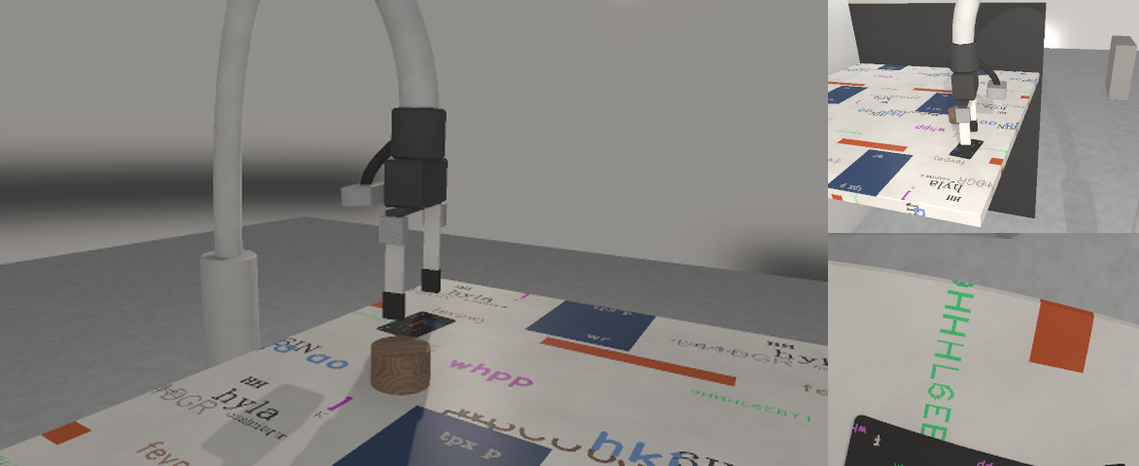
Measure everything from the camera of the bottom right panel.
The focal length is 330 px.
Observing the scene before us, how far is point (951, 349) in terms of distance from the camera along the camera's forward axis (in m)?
0.134

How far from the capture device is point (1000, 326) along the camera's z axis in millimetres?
135

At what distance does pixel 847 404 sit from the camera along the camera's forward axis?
132 mm

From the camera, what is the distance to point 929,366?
134 millimetres

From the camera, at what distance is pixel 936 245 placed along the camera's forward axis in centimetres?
89.4

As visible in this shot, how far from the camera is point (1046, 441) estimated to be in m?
0.139

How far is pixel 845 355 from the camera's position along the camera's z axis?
0.430ft
